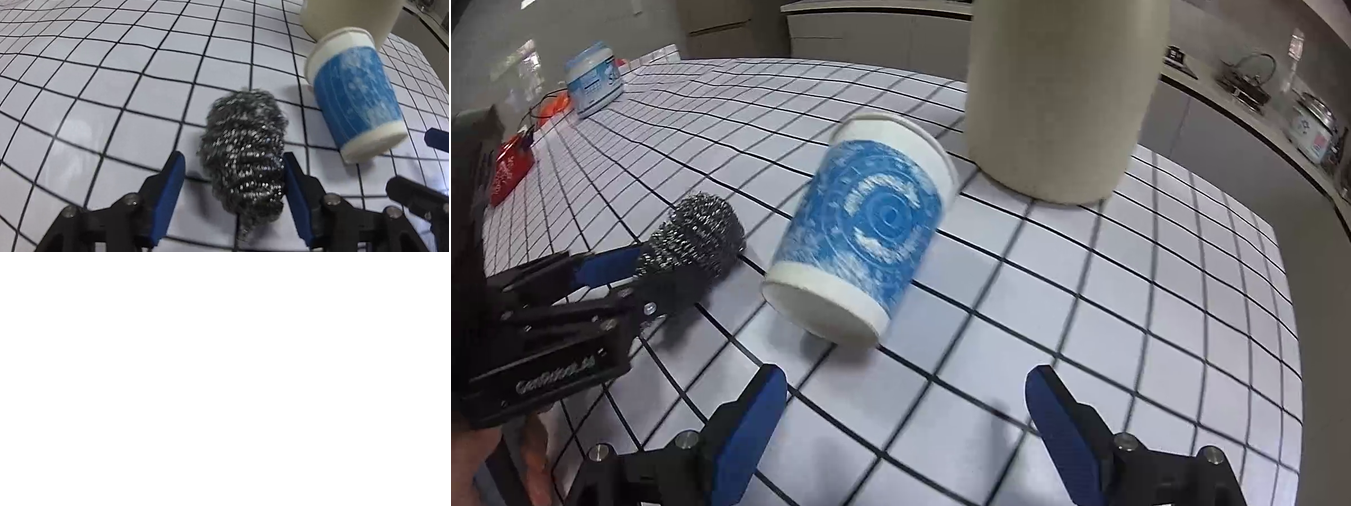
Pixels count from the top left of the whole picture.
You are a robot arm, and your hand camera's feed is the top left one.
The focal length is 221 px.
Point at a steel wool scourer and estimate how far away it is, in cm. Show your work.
Position in the image: (246, 152)
Endpoints: (200, 162), (283, 166)
Span in the image = √((283 - 200)² + (166 - 162)²) = 83 px
True span ≈ 4.2 cm
Distance = focal length · true span / span in the image = 221 · 4.2 / 83 = 11.2 cm
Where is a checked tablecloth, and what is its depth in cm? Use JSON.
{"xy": [74, 71], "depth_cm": 16.8}
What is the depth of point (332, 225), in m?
0.064
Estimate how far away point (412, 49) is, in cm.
34.3
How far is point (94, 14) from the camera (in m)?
0.237
